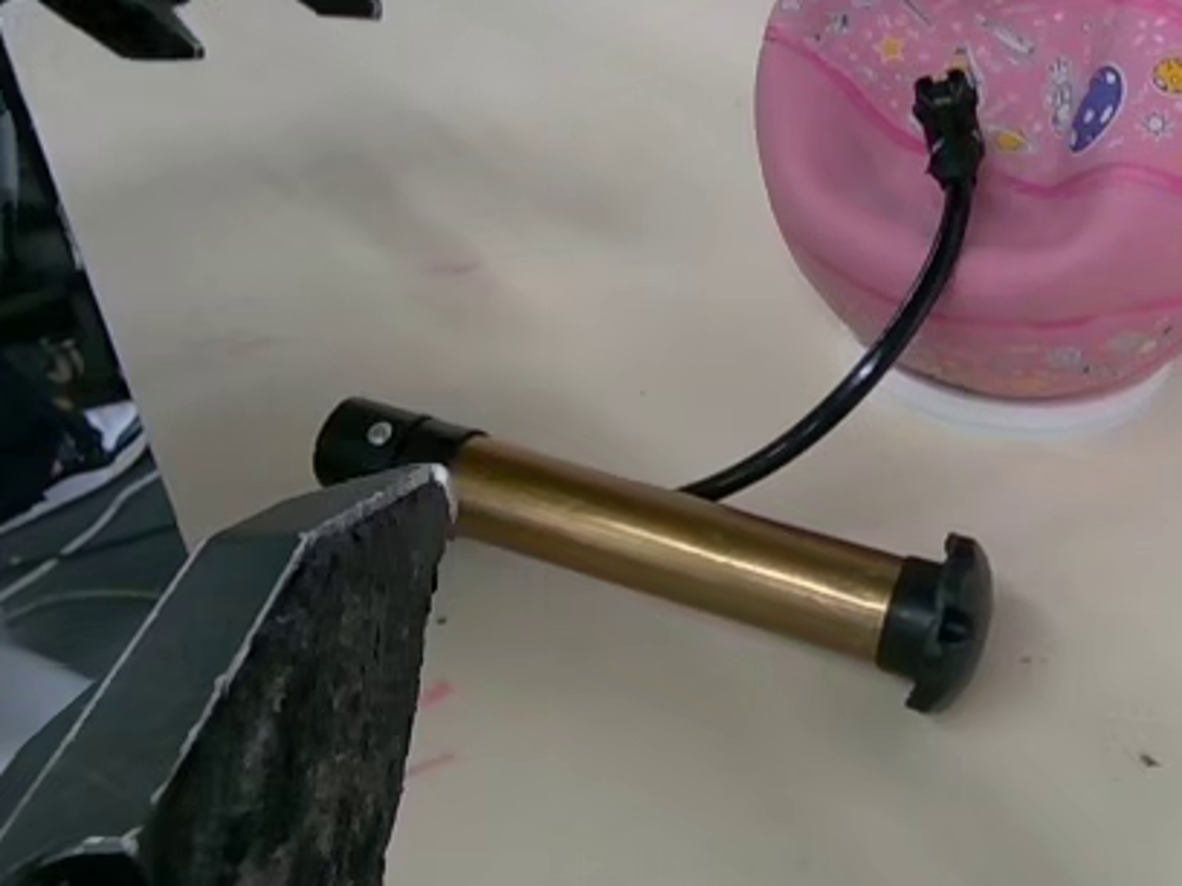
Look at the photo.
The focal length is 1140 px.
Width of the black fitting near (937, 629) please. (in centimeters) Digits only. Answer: 2.3
